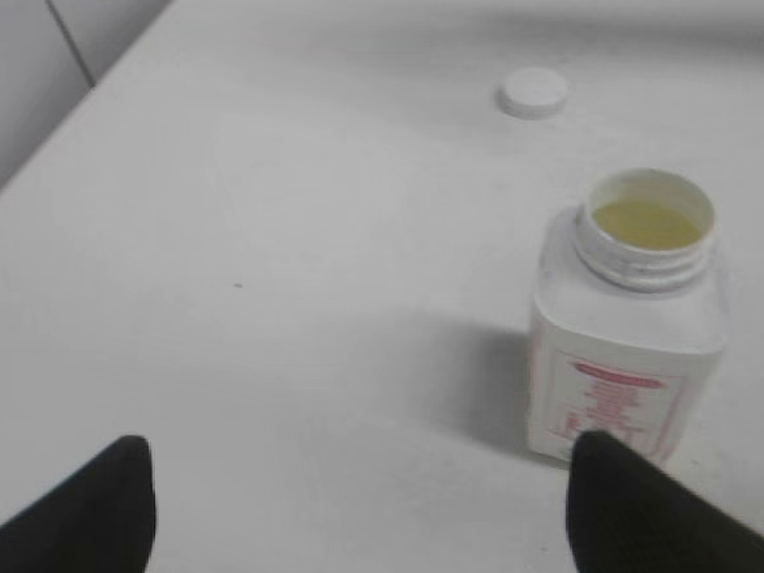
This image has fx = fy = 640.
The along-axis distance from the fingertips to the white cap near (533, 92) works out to 339 millimeters.
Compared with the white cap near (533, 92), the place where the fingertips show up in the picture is lower.
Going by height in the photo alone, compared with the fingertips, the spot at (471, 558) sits lower.
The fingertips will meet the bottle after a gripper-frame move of 82 millimeters right, 3 millimeters up and 83 millimeters forward.
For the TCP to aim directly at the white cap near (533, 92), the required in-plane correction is 116 millimeters right and 47 millimeters up.
